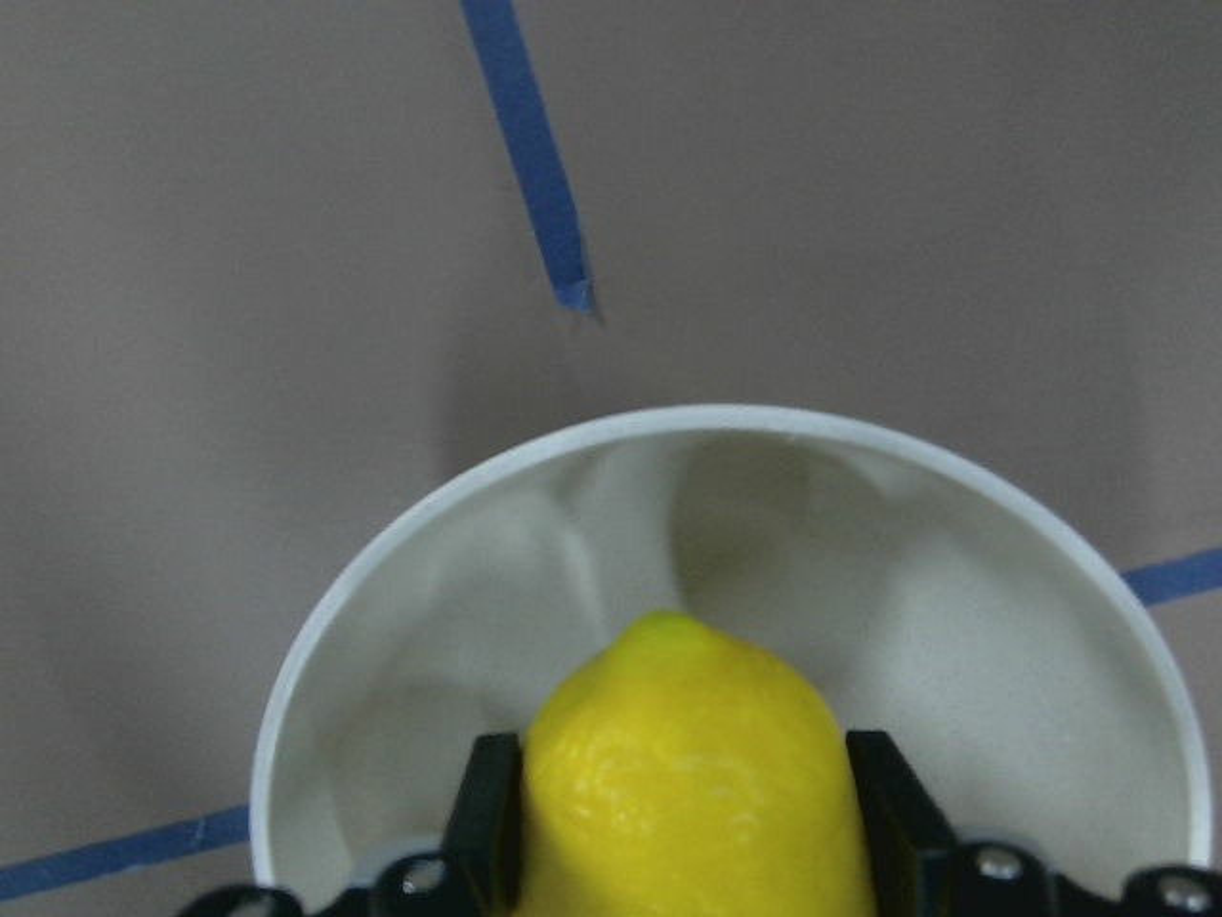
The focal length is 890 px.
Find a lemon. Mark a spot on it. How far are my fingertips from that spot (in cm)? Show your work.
Where the fingertips would meet: at (680, 778), depth ≈ 16.0 cm
Lemon: at (690, 791), depth ≈ 12.4 cm
Forward = object depth - fingertip depth = 12.4 - 16.0 = -3.6 cm
Right of the fingertips ≈ -0.1 cm
Down from the fingertips ≈ -1.1 cm
Total distance = √(forward² + right² + down²) = √((-3.6)² + (-0.1)² + (-1.1)²) = 3.8 cm
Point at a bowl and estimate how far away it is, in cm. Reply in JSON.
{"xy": [951, 619], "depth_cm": 19.5}
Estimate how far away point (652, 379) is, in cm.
19.3
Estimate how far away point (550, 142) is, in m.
0.183
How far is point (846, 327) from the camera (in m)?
0.188
